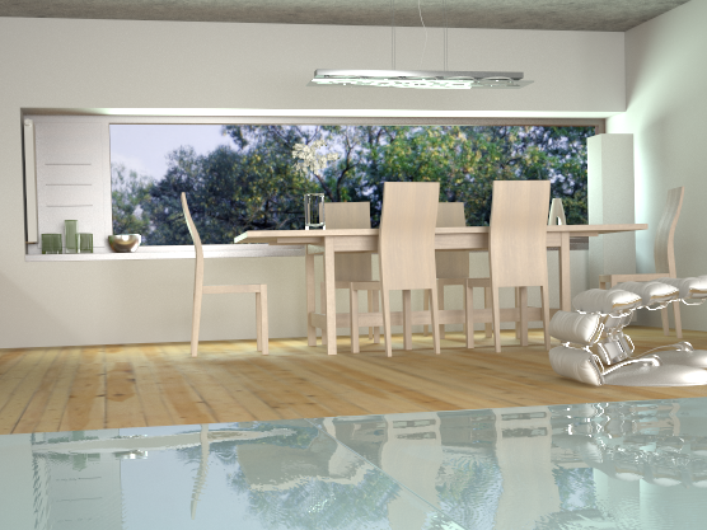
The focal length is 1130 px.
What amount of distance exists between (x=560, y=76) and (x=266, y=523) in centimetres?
767

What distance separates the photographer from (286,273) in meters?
8.84

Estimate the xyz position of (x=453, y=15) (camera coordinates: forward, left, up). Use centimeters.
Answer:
(874, -77, 191)

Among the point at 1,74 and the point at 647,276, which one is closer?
the point at 647,276

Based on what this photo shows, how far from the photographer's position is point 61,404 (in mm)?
4448

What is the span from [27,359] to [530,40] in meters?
4.80

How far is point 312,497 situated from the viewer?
8.06 ft

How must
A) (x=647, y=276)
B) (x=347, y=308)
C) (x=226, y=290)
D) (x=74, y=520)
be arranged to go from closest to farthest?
(x=74, y=520)
(x=226, y=290)
(x=647, y=276)
(x=347, y=308)

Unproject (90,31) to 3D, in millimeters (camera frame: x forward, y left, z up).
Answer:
(8547, 1971, 1753)

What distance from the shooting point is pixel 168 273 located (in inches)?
340

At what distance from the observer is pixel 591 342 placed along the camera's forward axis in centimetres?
452

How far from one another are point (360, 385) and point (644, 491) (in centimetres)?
254

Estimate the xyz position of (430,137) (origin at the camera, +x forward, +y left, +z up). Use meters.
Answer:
(9.56, -0.65, 1.07)

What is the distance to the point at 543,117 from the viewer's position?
971 cm

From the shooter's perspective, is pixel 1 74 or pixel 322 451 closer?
pixel 322 451

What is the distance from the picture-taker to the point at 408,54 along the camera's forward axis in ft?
29.8

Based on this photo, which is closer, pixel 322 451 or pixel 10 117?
pixel 322 451

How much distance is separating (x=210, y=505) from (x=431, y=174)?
7.33m

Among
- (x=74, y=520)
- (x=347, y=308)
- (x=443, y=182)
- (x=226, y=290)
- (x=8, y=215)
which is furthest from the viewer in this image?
(x=443, y=182)

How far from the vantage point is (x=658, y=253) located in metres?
7.77

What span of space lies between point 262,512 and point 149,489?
404mm

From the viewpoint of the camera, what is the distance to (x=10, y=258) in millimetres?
8395

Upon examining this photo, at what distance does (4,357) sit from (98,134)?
2.29 meters
